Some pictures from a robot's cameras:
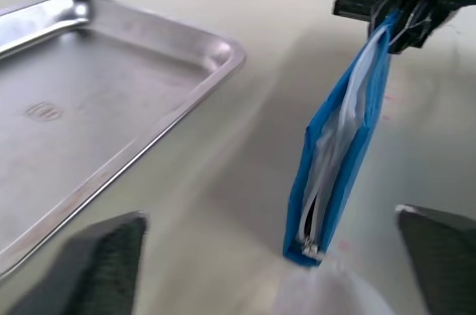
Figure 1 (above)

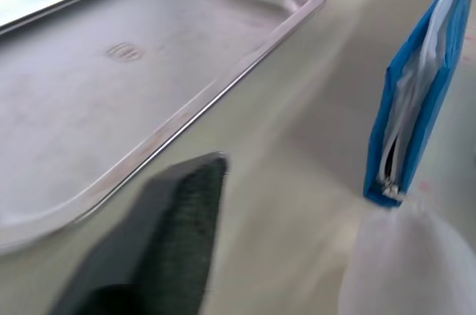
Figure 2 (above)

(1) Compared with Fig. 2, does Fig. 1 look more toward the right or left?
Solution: right
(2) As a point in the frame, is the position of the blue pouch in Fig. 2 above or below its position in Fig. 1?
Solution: above
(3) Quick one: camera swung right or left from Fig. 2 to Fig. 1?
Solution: right
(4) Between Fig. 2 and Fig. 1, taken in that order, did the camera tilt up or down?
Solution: up
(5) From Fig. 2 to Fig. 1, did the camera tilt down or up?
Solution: up
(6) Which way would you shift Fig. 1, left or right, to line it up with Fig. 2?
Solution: right
